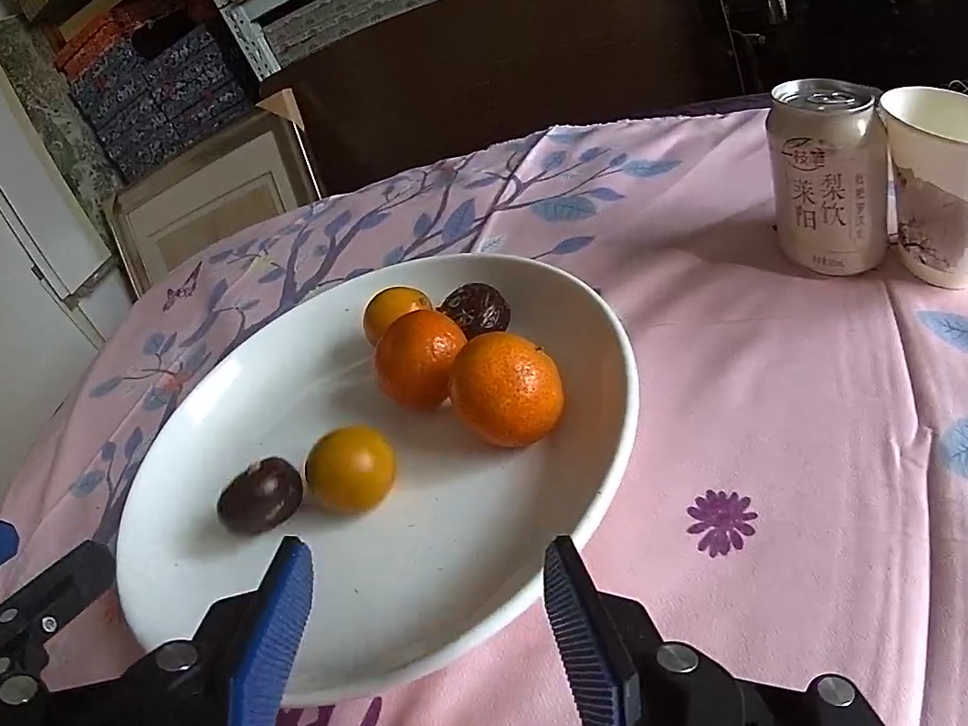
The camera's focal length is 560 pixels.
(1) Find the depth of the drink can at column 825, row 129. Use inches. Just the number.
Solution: 7.1
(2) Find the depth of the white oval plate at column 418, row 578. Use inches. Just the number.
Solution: 8.1
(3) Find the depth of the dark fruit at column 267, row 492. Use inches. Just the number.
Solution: 9.5
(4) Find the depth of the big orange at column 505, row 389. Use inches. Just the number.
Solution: 8.1
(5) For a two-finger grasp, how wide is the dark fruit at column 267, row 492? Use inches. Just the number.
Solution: 1.1
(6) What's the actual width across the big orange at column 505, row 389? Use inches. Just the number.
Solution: 1.8
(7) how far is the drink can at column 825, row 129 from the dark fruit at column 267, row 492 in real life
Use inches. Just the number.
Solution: 11.8
